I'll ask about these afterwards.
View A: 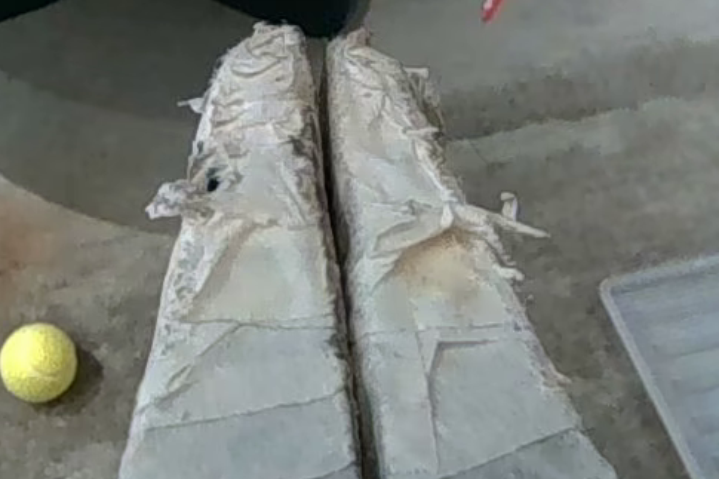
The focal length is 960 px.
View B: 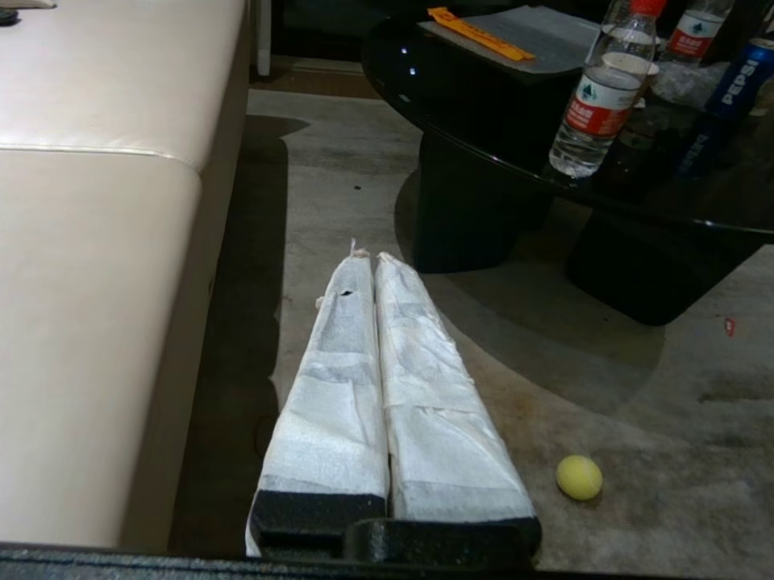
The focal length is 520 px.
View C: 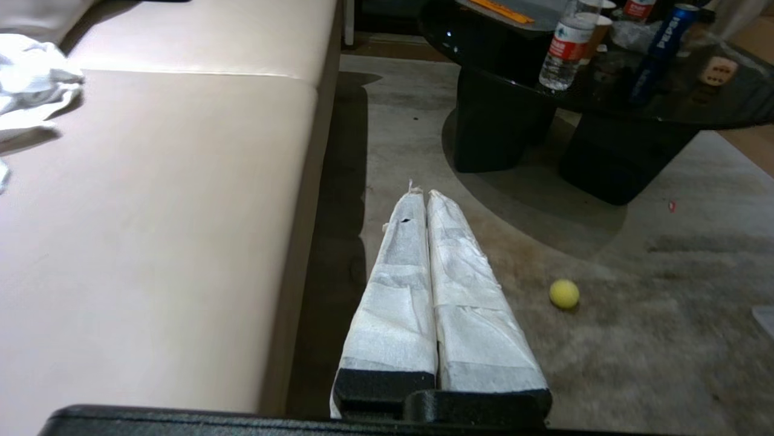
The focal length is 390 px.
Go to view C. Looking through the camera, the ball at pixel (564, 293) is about 90.9 centimetres away.
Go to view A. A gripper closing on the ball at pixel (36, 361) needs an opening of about 6.9 centimetres.
